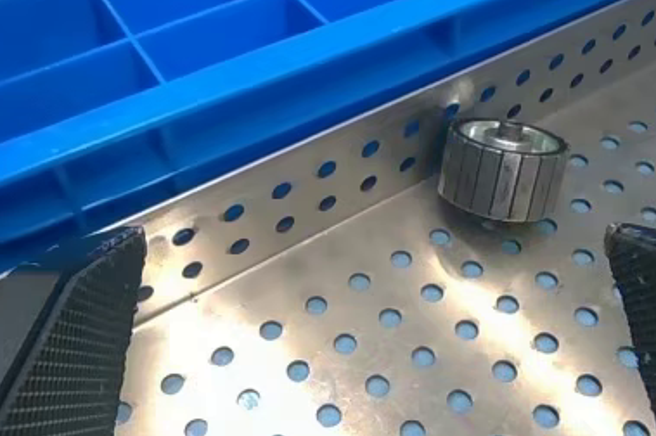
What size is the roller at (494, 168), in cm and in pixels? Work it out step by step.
Actual size ≈ 3.6 cm
Endpoints: (441, 157), (560, 183)
Size in the image = √((560 - 441)² + (183 - 157)²) = 122 px
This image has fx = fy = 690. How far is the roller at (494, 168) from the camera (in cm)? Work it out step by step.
Depth = focal length × actual size / size in the image = 690 × 3.6 / 122 = 20.4 cm
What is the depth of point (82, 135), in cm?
16.6
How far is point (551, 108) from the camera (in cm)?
25.7
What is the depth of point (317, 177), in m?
0.20
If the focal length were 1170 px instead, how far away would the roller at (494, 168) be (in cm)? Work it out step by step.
Depth = focal length × actual size / size in the image = 1170 × 3.6 / 122 = 34.5 cm
